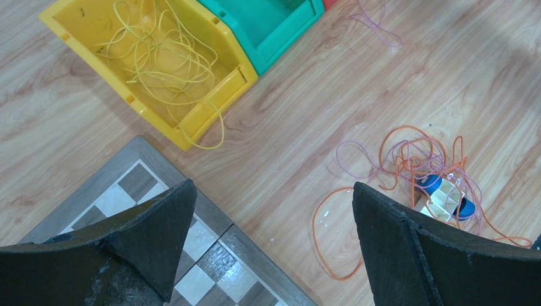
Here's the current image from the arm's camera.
If I nudge the gripper to the left, will it move toward the yellow bin near x=210, y=112? -> yes
Relative to the checkerboard near x=127, y=191, is the yellow bin near x=210, y=112 on the left or the right in the image? -> right
The checkerboard near x=127, y=191 stays where it is. Does the yellow bin near x=210, y=112 need to move up or down in the image to get there? -> down
